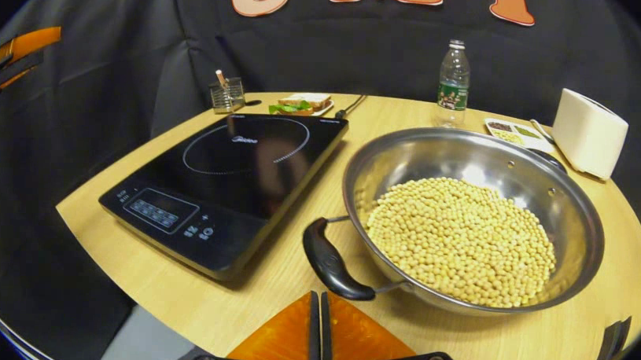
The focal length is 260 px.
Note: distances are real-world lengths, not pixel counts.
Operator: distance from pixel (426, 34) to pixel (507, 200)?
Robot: It's about 26.1 in.
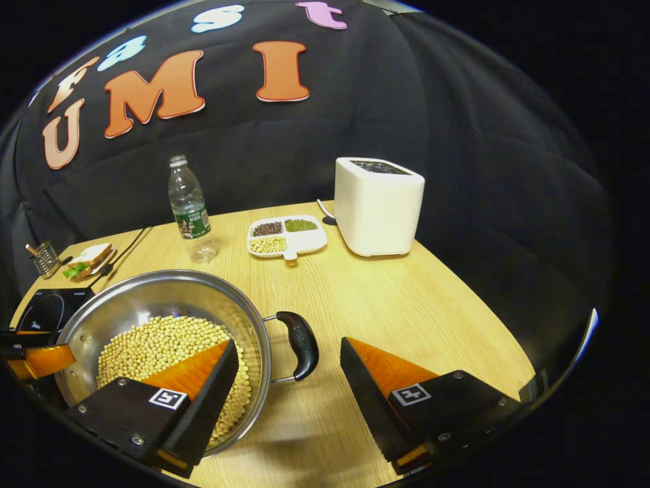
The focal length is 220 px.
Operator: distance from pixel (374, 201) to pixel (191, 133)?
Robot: It's about 22.8 in.
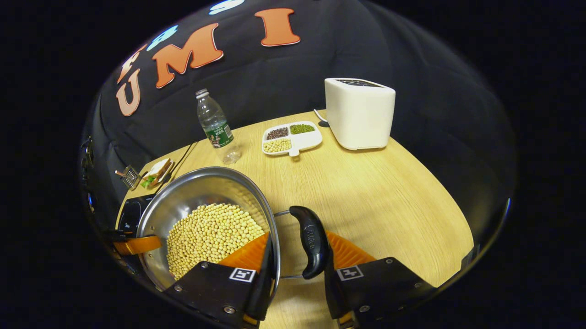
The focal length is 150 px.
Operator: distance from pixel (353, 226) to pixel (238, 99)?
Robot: It's about 25.7 in.
